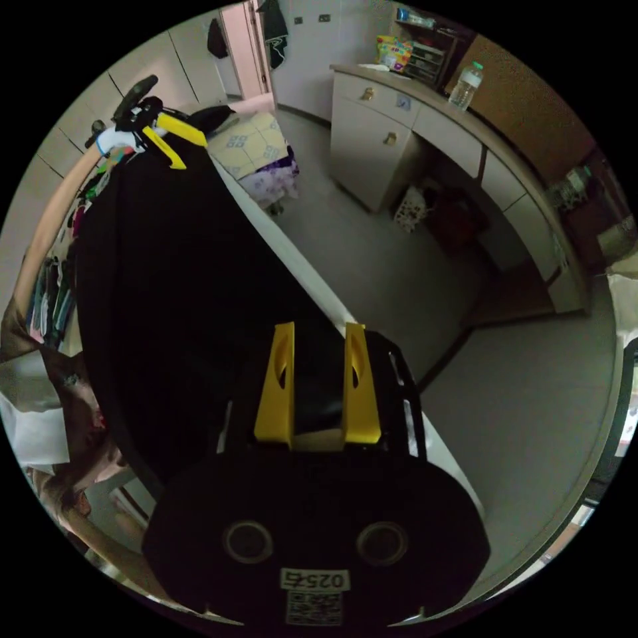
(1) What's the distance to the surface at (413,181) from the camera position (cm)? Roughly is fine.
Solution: about 87 centimeters
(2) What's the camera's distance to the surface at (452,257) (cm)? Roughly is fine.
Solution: about 108 centimeters
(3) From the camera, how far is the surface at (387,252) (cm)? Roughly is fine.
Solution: about 109 centimeters
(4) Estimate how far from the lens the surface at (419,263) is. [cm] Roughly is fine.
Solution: about 108 centimeters
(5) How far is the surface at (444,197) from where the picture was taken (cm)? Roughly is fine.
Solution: about 89 centimeters
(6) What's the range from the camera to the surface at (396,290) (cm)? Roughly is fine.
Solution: about 108 centimeters
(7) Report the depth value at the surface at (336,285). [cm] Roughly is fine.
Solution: about 109 centimeters
